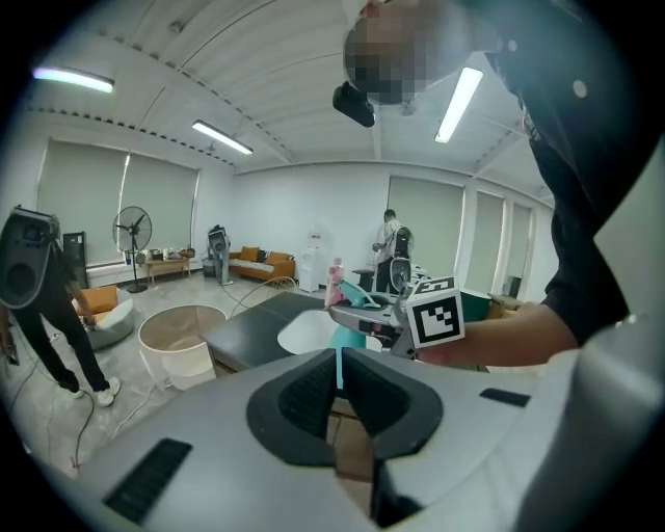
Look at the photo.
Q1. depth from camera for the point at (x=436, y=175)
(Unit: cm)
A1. 244.7 cm.

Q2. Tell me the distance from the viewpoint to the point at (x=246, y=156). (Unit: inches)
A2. 119.2 in.

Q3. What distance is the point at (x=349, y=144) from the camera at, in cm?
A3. 243.7 cm.

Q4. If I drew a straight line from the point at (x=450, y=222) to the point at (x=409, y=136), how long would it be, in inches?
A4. 69.2 in.

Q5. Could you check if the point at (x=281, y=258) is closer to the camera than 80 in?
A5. No.

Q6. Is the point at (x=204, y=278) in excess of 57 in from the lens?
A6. Yes.

